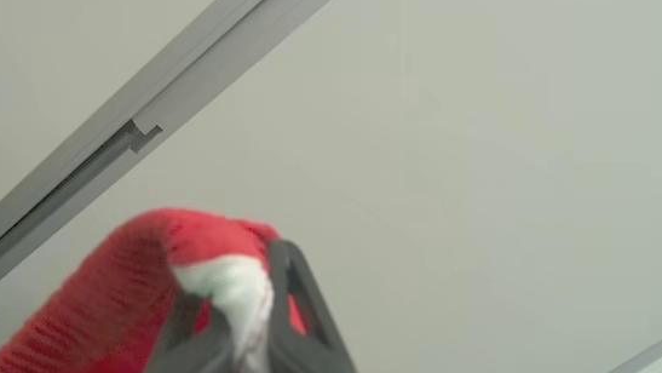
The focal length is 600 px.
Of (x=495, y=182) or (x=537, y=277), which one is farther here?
(x=537, y=277)

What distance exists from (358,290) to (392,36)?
345 millimetres

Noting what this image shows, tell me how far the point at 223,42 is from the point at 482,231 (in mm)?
444

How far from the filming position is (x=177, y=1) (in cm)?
48.1

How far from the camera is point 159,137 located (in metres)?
0.55

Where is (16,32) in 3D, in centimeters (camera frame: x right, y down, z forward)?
(-24.3, -12.1, 44.3)

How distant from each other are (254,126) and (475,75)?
0.24 meters

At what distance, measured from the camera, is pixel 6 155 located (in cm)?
49.6

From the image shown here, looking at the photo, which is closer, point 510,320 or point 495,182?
point 495,182

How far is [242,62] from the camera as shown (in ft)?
1.76

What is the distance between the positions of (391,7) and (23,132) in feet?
1.14

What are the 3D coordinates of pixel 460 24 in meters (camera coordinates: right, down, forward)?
(0.124, -0.155, 0.597)

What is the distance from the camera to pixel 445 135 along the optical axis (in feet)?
2.22

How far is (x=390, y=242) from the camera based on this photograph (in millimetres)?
750

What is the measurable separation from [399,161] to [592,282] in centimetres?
48.3

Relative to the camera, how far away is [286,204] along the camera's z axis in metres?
0.65

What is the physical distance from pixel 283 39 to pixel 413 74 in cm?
14.5

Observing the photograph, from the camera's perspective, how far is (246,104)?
0.56 metres

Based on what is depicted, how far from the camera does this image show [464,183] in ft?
2.41

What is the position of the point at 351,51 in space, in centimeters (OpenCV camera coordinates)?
(1.9, -12.7, 57.1)
